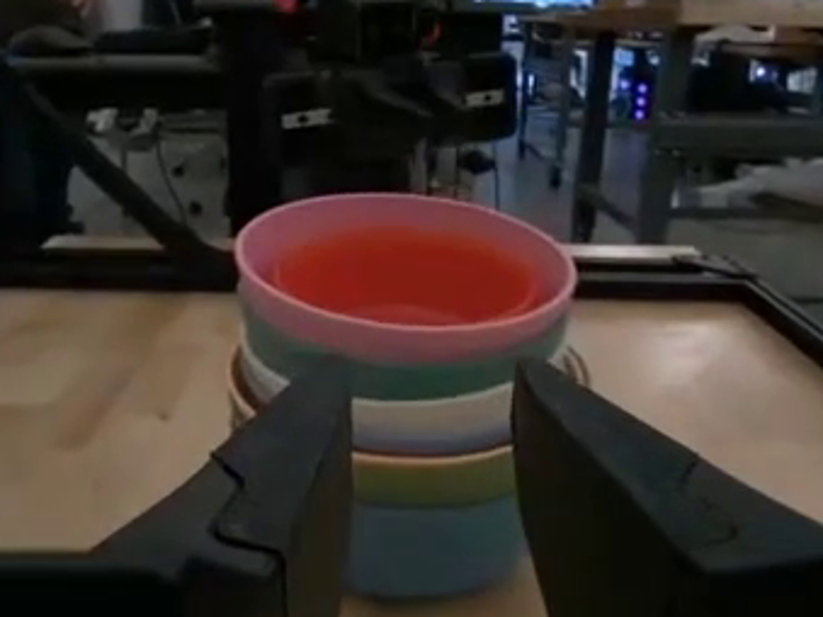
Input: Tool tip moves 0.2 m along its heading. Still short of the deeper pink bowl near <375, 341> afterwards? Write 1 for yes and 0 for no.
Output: 0
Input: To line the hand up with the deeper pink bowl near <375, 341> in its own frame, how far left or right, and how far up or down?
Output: left: 0.001 m, down: 0.074 m
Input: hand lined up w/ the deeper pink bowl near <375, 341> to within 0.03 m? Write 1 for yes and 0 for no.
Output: 0
